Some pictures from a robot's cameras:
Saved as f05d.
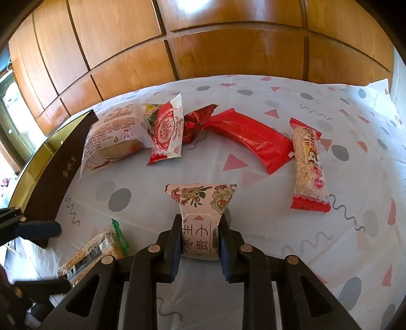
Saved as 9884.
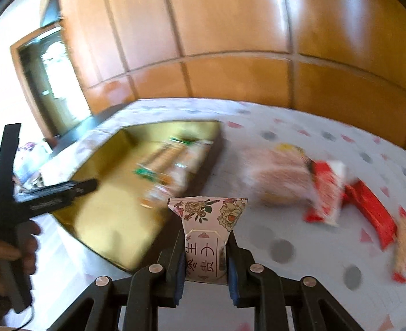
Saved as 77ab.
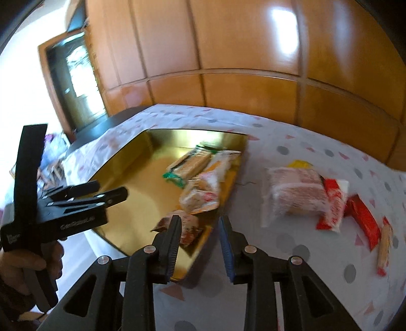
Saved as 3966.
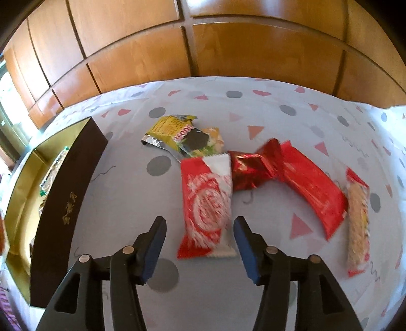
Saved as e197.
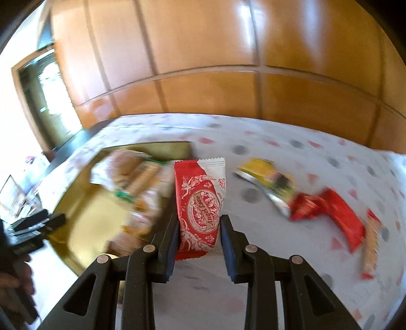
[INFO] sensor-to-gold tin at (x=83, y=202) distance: 0.297 m
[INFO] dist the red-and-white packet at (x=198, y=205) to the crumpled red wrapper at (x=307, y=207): 0.169 m
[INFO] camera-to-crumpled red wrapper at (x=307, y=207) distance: 0.182 m
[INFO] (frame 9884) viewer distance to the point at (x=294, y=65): 0.374 m
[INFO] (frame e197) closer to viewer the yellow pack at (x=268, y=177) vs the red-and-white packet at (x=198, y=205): the red-and-white packet
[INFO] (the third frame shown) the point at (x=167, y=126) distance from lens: 0.503 m
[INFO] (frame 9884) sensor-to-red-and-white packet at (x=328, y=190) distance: 0.185 m
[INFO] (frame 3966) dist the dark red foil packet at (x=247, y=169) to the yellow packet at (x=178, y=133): 0.087 m
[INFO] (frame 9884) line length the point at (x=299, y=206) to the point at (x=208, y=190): 0.132 m
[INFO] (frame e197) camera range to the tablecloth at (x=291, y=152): 0.293 m
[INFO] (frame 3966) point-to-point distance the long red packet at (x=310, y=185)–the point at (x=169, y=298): 0.166 m
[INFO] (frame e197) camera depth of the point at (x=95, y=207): 0.282 m
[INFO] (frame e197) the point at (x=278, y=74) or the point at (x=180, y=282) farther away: the point at (x=278, y=74)
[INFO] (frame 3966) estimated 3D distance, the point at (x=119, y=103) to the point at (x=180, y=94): 0.155 m
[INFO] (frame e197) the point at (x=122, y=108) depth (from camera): 0.721 m
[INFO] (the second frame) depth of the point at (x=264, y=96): 0.488 m
